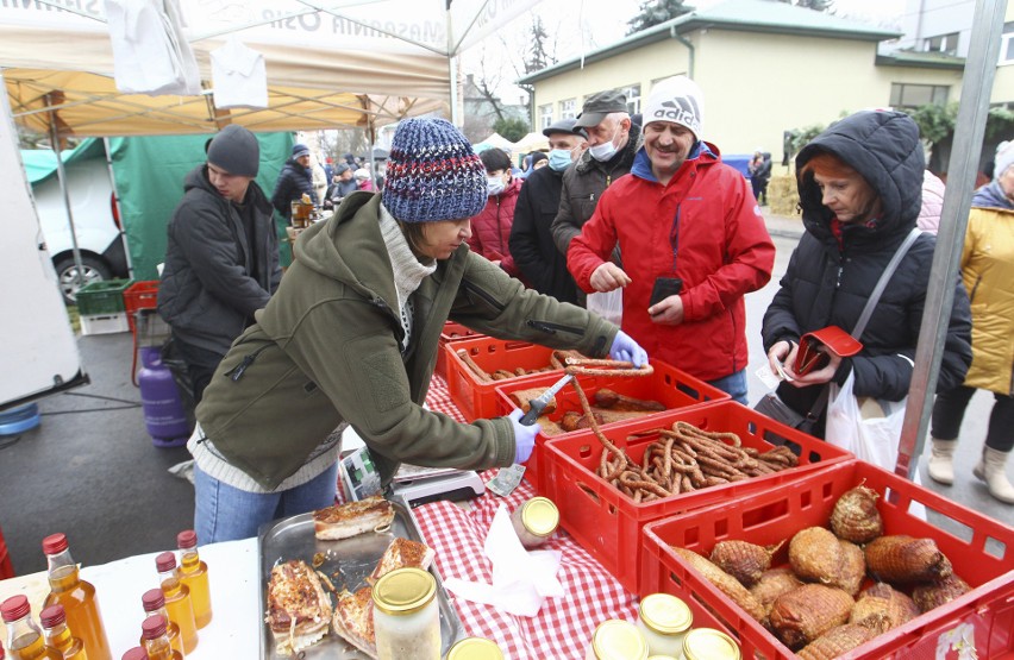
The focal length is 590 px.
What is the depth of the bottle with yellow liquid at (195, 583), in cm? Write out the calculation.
Opposite edges: (180, 532), (209, 623)
True size ≈ 23.0 cm
Apparent size = sqrt((209 - 180)^2 + (623 - 532)^2) = 96 px
Distance from the camera = focal length * true size / apparent size = 590 * 23.0 / 96 = 141.4 cm
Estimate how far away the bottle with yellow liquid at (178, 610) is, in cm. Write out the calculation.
Opposite edges: (165, 551), (191, 652)
True size ≈ 23.6 cm
Apparent size = sqrt((191 - 165)^2 + (652 - 551)^2) = 104 px
Distance from the camera = focal length * true size / apparent size = 590 * 23.6 / 104 = 133.9 cm
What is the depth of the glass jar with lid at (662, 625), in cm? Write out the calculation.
Opposite edges: (666, 593), (666, 655)
True size ≈ 12.6 cm
Apparent size = 655 - 593 = 62 px
Distance from the camera = focal length * true size / apparent size = 590 * 12.6 / 62 = 119.9 cm
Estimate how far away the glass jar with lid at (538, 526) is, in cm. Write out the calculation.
Opposite edges: (516, 533), (558, 509)
True size ≈ 14.3 cm
Apparent size = sqrt((558 - 516)^2 + (533 - 509)^2) = 48 px
Distance from the camera = focal length * true size / apparent size = 590 * 14.3 / 48 = 175.8 cm
